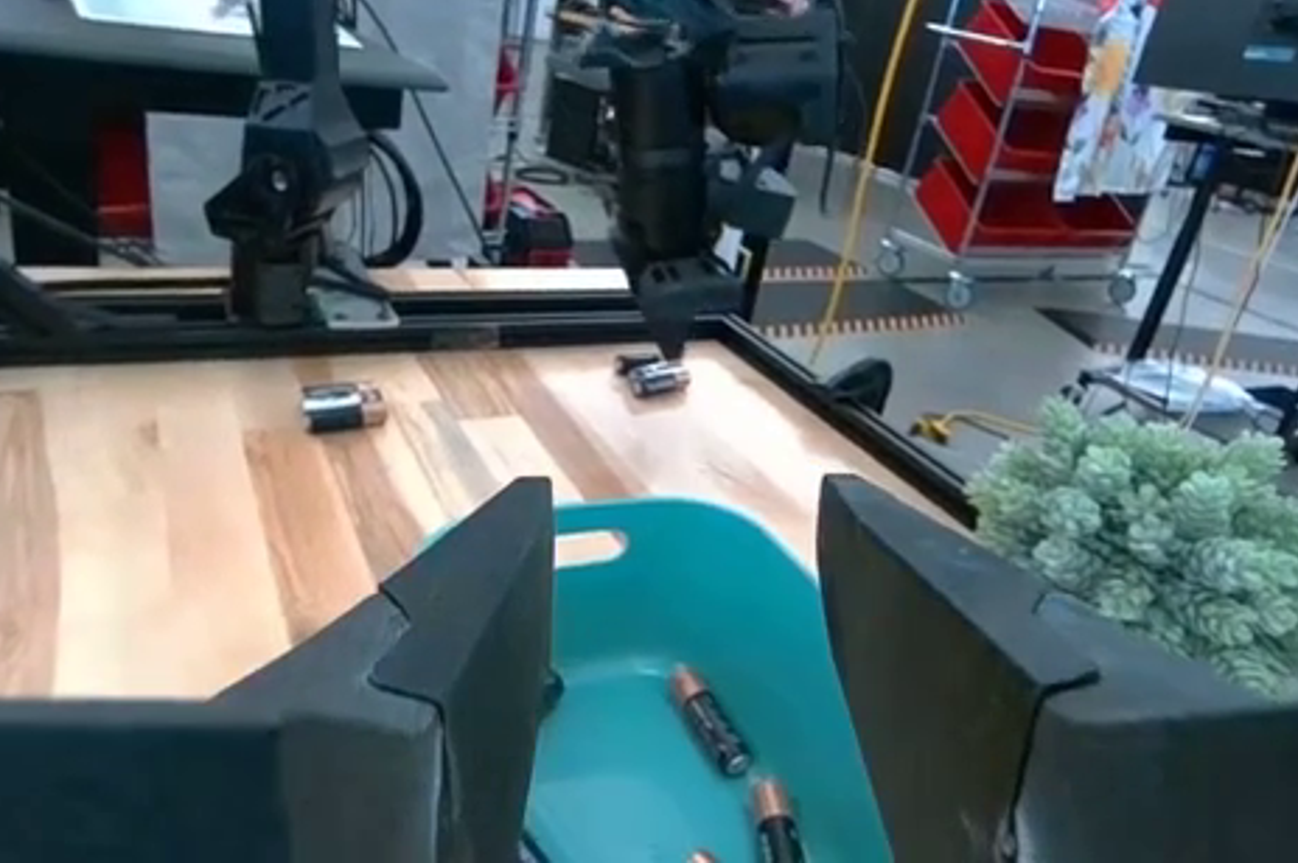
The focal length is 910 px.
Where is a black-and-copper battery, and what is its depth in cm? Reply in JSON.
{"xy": [340, 404], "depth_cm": 54.9}
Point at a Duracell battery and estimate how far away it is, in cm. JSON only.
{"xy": [702, 713], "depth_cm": 36.4}
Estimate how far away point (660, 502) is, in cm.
38.1
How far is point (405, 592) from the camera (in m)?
0.076
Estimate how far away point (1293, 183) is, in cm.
241.6
